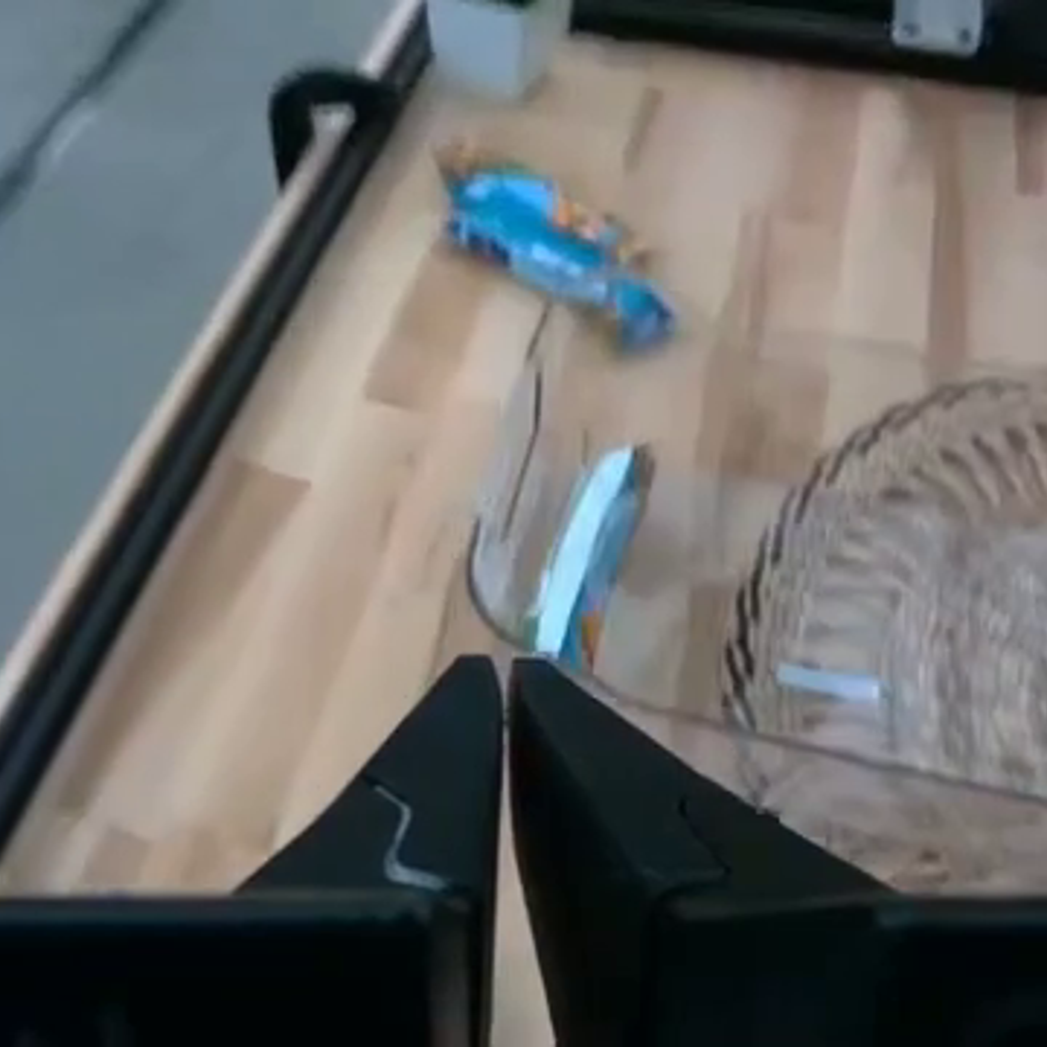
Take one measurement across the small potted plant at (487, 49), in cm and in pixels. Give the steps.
True span ≈ 7.5 cm
Opposite edges: (434, 49), (556, 49)
Span in the image = 556 − 434 = 122 px
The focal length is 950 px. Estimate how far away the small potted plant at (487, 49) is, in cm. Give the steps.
Depth = focal length × true span ÷ span in the image = 950 × 7.5 ÷ 122 = 58.4 cm
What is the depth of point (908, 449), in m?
0.43
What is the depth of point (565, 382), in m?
0.47
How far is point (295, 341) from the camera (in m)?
0.49
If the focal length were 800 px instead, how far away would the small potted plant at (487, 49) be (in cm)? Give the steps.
Depth = focal length × true span ÷ span in the image = 800 × 7.5 ÷ 122 = 49.2 cm
